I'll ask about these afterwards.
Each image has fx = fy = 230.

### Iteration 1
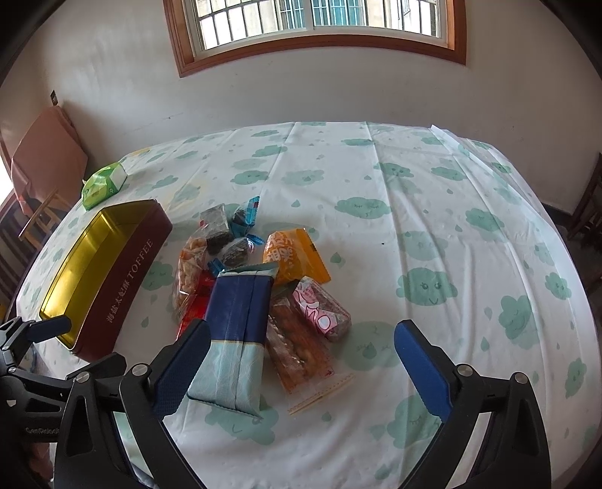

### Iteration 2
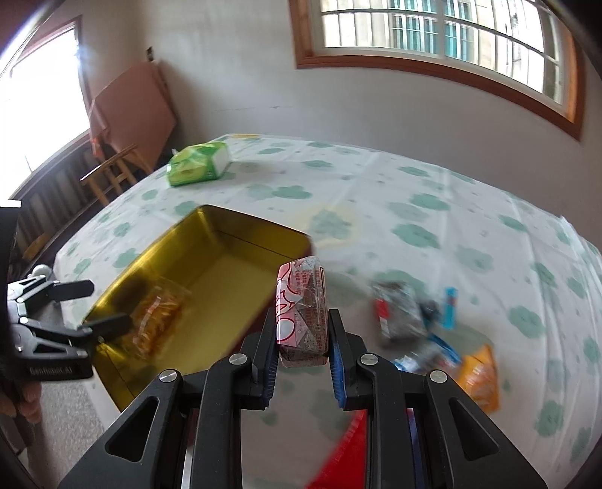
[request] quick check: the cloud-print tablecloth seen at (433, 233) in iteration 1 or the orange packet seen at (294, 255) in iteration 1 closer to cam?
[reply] the orange packet
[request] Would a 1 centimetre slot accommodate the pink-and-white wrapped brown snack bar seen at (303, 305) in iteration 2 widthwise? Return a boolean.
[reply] false
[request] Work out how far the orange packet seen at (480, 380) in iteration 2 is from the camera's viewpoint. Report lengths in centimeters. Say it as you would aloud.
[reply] twelve centimetres
